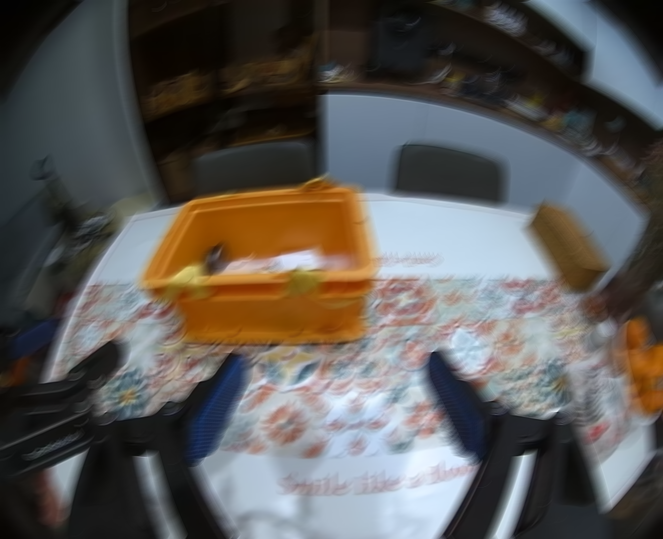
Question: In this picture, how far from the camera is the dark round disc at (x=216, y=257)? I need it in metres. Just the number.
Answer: 0.405

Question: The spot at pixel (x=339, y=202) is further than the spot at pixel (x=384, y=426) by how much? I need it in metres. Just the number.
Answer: 0.094

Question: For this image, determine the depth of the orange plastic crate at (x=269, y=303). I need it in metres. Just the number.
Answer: 0.300

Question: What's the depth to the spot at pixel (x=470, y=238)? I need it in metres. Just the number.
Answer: 0.541

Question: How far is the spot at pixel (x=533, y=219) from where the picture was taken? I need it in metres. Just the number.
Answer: 0.556

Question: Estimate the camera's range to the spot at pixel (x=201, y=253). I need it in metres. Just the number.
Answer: 0.408

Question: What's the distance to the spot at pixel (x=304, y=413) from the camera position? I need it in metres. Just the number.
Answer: 0.303

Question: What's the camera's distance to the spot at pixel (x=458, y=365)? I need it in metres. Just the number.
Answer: 0.343

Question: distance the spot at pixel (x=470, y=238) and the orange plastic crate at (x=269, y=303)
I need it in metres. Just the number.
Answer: 0.486

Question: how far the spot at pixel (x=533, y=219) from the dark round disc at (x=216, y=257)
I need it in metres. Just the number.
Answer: 0.800

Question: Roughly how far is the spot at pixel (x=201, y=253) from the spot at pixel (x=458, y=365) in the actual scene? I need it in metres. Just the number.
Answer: 0.464

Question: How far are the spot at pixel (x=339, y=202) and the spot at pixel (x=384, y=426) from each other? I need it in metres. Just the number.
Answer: 0.332

